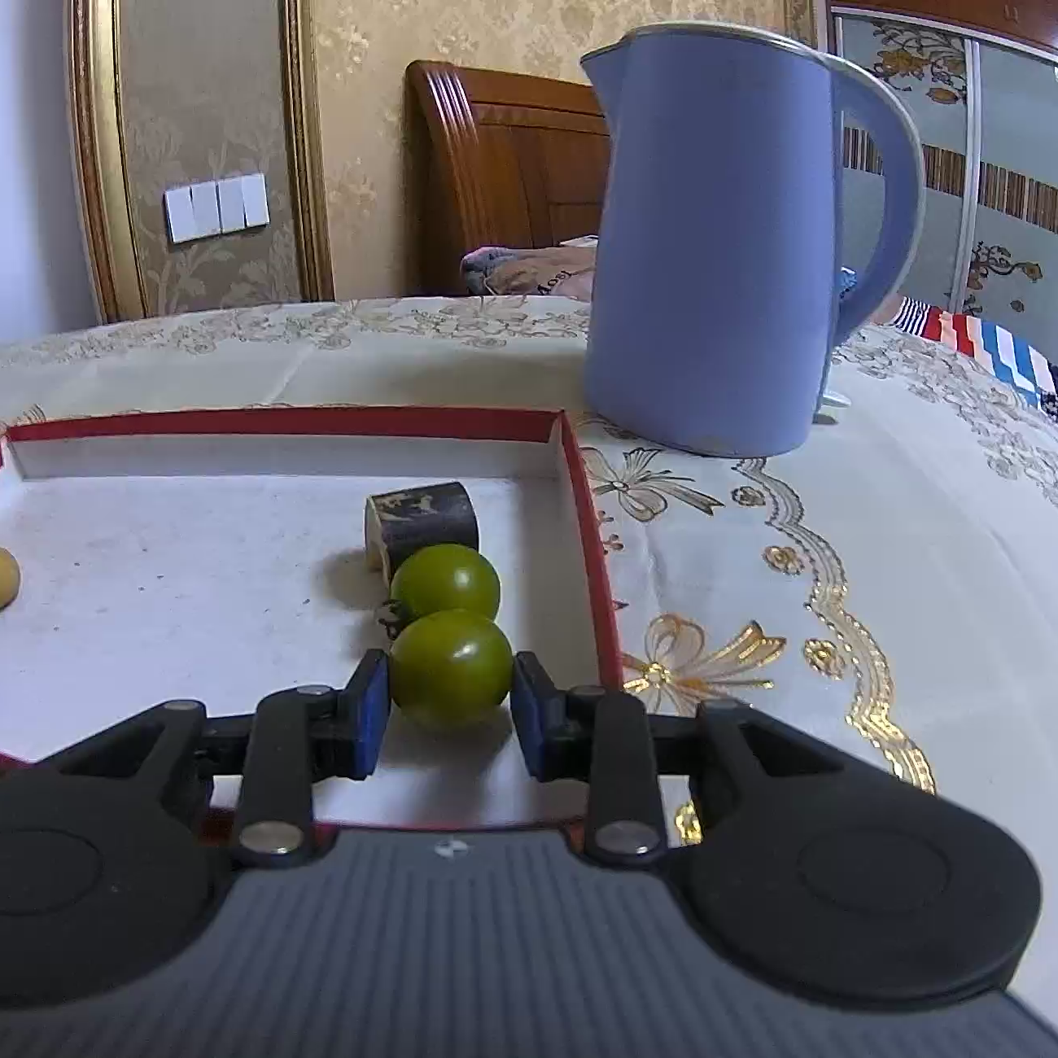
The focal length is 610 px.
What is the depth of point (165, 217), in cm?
79.7
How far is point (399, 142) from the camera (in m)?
1.03
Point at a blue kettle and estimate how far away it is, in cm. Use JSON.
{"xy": [736, 245], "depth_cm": 25.3}
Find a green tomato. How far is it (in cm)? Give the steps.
Location: (452, 666)
Edge pixels: (451, 610), (451, 725)
Apparent size = 725 - 610 = 115 px
Real size ≈ 2.6 cm
Distance from the camera = focal length · real size / apparent size = 610 · 2.6 / 115 = 13.8 cm
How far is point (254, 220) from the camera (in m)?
0.89
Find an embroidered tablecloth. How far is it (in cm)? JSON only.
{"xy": [834, 570], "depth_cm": 21.8}
